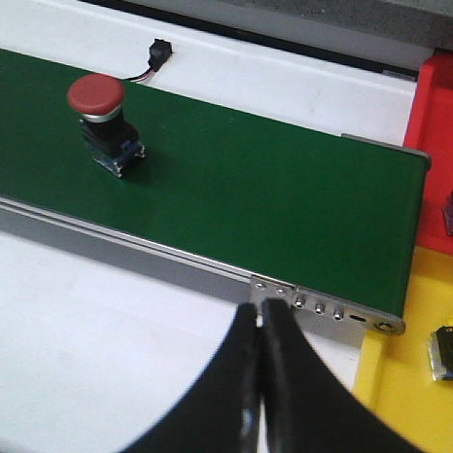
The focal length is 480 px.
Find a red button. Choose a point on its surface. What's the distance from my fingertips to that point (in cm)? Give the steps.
Where the fingertips would meet: at (271, 339), depth ≈ 11.7 cm
Red button: at (97, 93), depth ≈ 33.3 cm
Ahead = object depth - fingertip depth = 33.3 - 11.7 = 21.6 cm
Right of the fingertips ≈ -11.5 cm
Down from the fingertips ≈ -11.1 cm
Distance = √(ahead² + right² + down²) = √(21.6² + (-11.5)² + (-11.1)²) = 26.9 cm
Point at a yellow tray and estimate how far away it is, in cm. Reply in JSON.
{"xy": [444, 416], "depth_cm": 35.5}
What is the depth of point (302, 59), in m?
0.571
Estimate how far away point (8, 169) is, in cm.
39.1
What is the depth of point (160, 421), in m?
0.068
